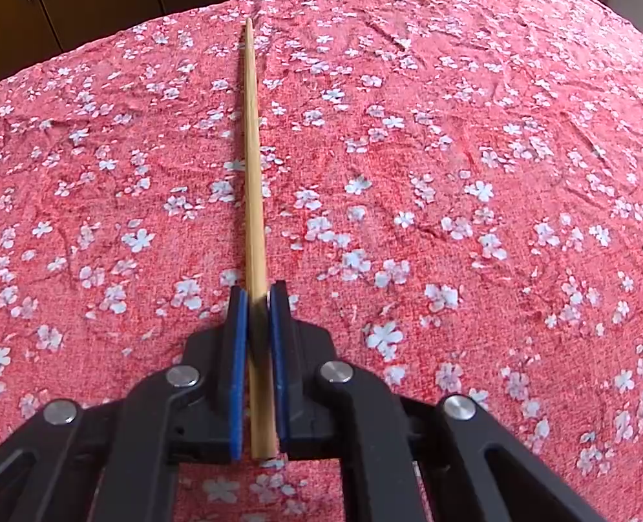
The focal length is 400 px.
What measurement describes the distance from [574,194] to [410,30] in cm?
15.1

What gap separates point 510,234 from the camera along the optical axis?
0.458ft

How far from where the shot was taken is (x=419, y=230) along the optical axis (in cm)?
14.0

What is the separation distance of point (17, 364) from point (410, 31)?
0.907 feet

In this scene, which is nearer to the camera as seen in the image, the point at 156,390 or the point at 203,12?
the point at 156,390

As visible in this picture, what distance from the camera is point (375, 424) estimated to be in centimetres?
7.0

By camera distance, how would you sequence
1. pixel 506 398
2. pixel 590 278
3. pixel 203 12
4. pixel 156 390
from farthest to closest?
1. pixel 203 12
2. pixel 590 278
3. pixel 506 398
4. pixel 156 390

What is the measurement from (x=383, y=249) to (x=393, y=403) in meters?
0.069

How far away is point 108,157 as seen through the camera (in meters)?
0.162

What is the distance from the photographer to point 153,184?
0.153 metres

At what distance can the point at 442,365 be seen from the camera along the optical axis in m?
0.115

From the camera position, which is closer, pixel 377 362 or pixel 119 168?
pixel 377 362

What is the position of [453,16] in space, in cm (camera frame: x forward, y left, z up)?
(24.0, -10.4, 17.2)

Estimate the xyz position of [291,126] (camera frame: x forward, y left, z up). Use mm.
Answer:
(171, 13, 60)

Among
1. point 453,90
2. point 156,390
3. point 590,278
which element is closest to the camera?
point 156,390

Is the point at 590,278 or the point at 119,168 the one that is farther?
the point at 119,168

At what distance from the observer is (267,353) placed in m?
0.115

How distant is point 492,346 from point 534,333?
1.7 cm

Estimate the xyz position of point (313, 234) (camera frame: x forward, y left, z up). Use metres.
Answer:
(0.140, 0.003, 0.009)

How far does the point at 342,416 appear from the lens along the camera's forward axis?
76 mm

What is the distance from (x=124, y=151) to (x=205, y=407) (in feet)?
0.453

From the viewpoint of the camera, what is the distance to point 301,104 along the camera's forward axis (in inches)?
7.11

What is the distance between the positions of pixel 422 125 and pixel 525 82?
0.090 metres
